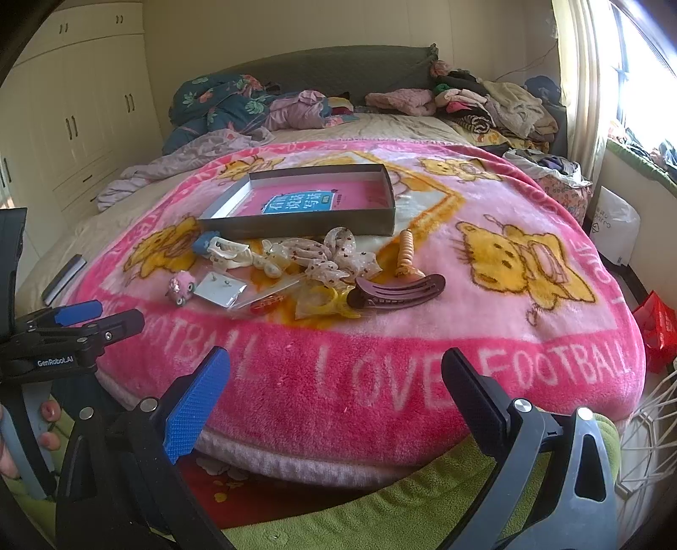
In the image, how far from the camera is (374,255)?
11.81 inches

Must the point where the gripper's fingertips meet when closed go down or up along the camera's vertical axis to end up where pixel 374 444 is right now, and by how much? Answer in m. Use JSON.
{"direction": "down", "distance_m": 0.101}

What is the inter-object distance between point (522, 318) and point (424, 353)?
0.13 meters

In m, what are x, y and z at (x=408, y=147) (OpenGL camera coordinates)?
(0.238, 0.430, -0.755)

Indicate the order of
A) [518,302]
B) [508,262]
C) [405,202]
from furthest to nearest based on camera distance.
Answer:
[405,202]
[508,262]
[518,302]

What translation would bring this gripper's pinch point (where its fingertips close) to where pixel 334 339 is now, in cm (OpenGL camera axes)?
(-0.2, -2.1, -11.2)

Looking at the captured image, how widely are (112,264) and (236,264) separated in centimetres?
33.4

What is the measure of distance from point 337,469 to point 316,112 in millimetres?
1425

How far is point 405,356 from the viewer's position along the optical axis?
0.22m

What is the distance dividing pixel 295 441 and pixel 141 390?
0.662 feet

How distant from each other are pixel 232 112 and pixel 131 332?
1.46 m

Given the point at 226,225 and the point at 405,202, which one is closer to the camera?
the point at 226,225

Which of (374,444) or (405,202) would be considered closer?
(374,444)

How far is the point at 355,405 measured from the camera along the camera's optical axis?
7.82 inches

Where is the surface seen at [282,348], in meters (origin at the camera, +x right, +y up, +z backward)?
(-0.051, -0.067, -0.239)

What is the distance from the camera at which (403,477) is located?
0.560 feet

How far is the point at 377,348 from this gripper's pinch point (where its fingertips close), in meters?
0.11

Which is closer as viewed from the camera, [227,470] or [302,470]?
[302,470]

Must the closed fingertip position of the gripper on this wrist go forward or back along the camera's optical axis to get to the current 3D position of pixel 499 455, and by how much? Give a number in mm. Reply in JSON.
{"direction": "back", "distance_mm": 75}

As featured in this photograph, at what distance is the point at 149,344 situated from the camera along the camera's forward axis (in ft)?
0.83

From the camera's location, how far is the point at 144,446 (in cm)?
4.7

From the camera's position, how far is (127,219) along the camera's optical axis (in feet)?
2.00

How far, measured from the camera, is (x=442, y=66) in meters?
1.39

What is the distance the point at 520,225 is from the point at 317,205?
357 mm

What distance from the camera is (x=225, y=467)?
0.830ft

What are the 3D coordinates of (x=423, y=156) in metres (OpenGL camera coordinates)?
(0.254, 0.354, -0.671)

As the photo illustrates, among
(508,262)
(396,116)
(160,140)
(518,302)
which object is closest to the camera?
(518,302)
